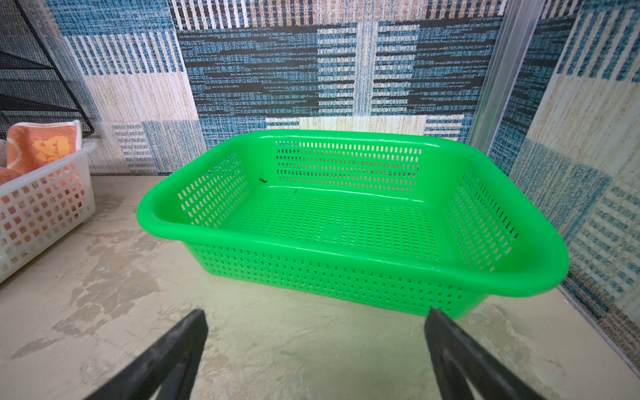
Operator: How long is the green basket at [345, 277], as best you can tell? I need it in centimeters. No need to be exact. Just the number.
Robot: 37
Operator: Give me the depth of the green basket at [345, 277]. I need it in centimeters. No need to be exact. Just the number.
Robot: 19
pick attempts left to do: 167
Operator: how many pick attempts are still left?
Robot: 167 pick attempts
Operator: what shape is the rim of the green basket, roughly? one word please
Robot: rectangular
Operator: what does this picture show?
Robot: it shows a gripper's view of a green plastic basket on a mottled surface, with a white basket holding orange cloth off to the left.
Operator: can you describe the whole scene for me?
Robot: a bright green plastic basket with lots of small holes sits on a mottled grey-beige surface, and it looks empty apart from a tiny dark speck or two. to the left there's part of a white basket with some orange cloth in it, and behind everything is a blue, black and white patterned backdrop. two dark, blurry gripper fingers poke in at the bottom.
